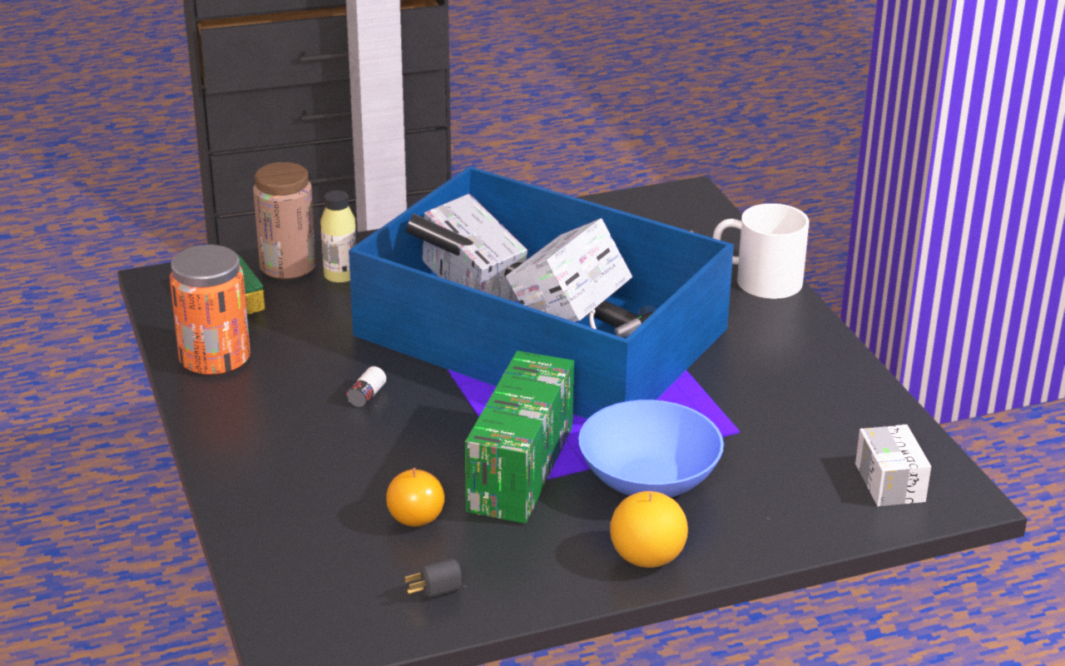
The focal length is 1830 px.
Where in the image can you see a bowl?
[651,447]

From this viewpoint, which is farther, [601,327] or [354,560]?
[601,327]

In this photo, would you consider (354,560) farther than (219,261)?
No

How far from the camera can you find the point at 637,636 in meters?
2.941

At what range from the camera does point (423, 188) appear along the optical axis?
3900 mm

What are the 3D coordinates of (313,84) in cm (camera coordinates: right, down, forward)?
(-44.5, -50.4, 370.5)

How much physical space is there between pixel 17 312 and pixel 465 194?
171.3 centimetres

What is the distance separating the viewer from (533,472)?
6.302 feet

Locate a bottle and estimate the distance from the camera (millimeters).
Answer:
(337, 236), 2310 millimeters

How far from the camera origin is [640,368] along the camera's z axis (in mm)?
2054

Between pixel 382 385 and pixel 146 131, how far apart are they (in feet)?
8.291

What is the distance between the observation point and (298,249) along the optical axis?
7.629 ft

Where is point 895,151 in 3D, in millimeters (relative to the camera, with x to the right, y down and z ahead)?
(640, -319, 3219)

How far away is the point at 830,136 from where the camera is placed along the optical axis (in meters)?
4.482

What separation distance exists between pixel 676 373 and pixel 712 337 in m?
0.093

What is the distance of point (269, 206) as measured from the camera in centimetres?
228.9

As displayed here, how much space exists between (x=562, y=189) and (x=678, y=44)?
35.59 inches

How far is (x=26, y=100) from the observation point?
4.622 m

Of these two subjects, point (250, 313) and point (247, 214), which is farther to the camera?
point (247, 214)
